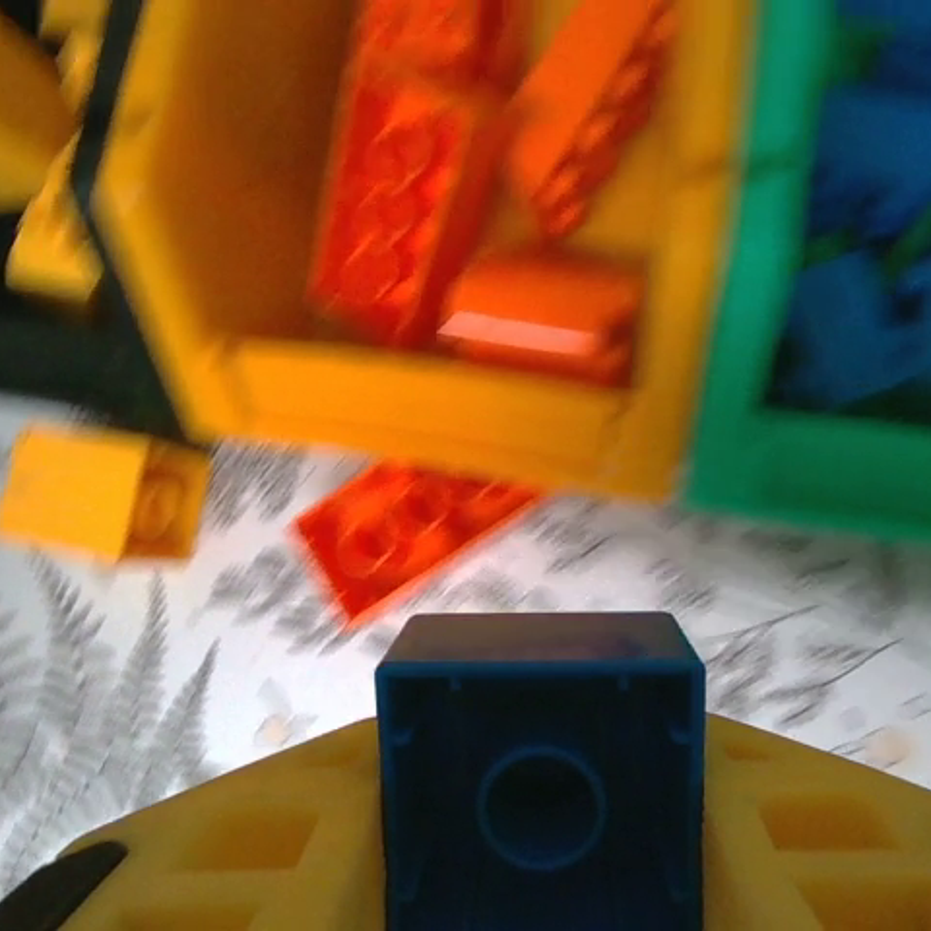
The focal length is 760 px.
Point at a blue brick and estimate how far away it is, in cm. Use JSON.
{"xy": [544, 736], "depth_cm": 7.5}
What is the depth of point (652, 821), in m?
0.07
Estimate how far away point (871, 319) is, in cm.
16.5
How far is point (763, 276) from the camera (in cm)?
12.8
